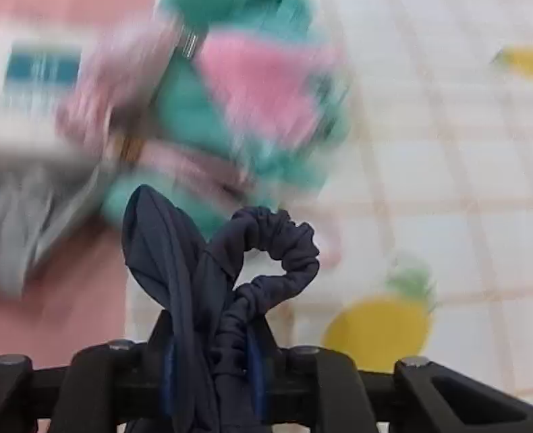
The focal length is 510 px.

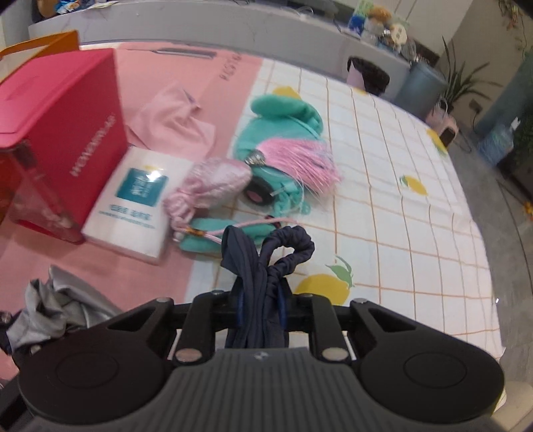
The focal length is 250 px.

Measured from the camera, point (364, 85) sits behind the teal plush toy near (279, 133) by 82.3 cm.
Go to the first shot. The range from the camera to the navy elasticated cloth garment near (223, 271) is 13.5 cm.
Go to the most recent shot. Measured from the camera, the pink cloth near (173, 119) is 24.2 cm away.
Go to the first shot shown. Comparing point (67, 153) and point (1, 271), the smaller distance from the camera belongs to point (1, 271).
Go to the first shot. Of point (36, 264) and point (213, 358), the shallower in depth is point (213, 358).
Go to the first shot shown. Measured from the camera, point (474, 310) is 22.0 cm away.
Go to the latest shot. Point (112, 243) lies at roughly 16.6 cm from the camera.
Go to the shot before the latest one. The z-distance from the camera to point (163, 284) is 13.7 cm.
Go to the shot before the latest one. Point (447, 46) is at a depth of 31.0 cm.
